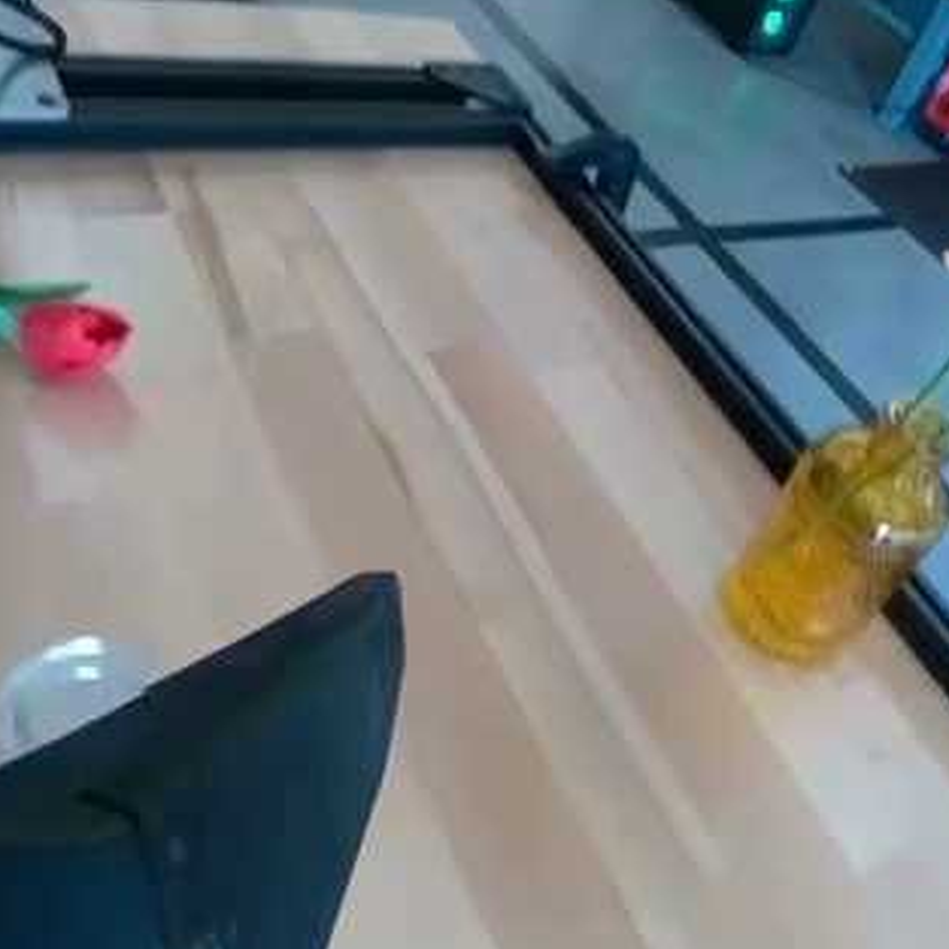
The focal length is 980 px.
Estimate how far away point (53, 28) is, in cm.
55.0
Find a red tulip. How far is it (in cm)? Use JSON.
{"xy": [71, 335], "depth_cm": 40.9}
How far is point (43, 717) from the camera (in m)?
0.320
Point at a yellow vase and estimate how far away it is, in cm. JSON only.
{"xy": [859, 519], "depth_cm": 38.9}
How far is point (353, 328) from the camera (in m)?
0.505
